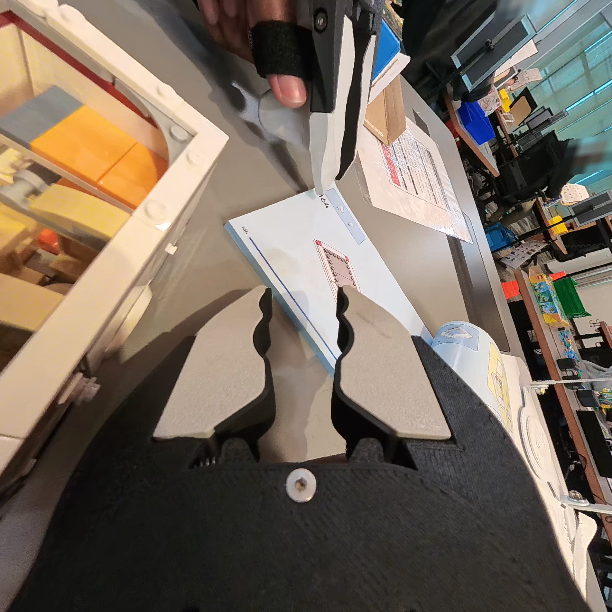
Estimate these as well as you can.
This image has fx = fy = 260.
Of the surface at [563, 470] and the surface at [606, 52], the one in front from the camera's view is the surface at [563, 470].
The estimated depth of the surface at [370, 429] from the camera is 6.6 centimeters.
The camera sees the surface at [350, 557] at a depth of 4.1 centimeters.
